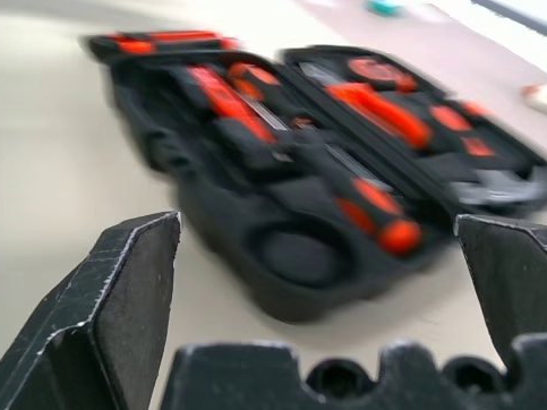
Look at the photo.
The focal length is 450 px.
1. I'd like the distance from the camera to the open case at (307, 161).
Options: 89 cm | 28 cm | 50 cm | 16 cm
28 cm
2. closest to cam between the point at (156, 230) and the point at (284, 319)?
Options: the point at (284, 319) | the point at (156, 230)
the point at (156, 230)
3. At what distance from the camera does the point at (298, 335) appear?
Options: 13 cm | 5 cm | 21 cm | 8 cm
21 cm
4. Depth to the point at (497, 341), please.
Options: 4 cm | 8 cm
8 cm
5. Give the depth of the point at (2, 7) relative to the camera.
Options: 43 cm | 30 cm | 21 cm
43 cm
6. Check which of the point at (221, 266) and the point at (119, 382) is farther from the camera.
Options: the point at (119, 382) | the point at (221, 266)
the point at (221, 266)
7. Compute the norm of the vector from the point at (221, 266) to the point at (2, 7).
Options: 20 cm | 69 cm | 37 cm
37 cm
